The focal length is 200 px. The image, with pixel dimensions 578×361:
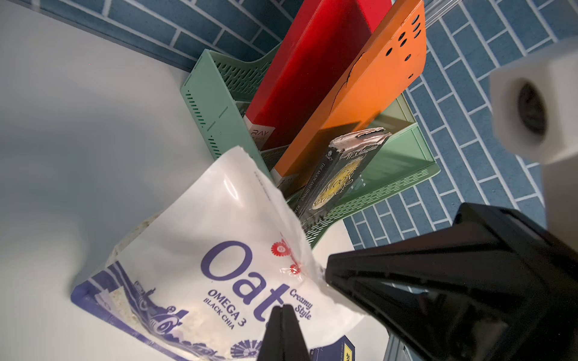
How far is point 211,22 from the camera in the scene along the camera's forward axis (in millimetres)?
331

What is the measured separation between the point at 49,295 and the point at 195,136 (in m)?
0.241

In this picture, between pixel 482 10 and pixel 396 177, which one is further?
pixel 482 10

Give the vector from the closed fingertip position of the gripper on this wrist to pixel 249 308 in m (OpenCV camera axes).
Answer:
(-0.022, 0.019, 0.036)

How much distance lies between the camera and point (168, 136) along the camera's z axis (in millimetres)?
298

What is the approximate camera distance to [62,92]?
22.3 centimetres

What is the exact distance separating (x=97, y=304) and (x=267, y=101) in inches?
10.47

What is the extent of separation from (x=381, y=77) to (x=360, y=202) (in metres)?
0.224

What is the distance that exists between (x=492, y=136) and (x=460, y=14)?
29.0 cm

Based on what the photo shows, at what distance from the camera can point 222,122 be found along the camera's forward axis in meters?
0.313

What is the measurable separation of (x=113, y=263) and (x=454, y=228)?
0.198 m

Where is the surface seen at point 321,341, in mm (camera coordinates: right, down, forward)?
(28, 98, 144)

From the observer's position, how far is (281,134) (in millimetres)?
364

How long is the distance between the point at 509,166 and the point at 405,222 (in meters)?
0.257

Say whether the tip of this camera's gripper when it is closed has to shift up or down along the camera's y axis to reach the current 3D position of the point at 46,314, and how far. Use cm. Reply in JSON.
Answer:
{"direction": "down", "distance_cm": 4.0}

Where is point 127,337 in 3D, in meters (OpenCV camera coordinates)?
(-0.145, 0.127, 0.190)

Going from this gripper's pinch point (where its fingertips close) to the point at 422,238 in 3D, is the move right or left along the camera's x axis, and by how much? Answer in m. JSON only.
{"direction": "right", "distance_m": 0.075}

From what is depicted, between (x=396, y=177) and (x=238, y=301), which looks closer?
(x=238, y=301)

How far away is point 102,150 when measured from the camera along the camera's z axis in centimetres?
23.0

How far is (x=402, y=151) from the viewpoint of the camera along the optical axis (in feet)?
1.369

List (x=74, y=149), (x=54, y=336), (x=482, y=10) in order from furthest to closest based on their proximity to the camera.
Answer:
(x=482, y=10) → (x=74, y=149) → (x=54, y=336)

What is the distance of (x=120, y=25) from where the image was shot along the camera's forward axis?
28.8 centimetres

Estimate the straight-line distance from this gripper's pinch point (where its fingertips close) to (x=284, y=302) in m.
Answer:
0.036

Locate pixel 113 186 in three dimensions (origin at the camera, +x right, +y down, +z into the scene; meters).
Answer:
(-0.188, -0.008, 0.225)

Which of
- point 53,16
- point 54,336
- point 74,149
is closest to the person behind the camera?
point 54,336

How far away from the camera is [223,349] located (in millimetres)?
146

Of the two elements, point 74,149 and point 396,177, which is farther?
point 396,177
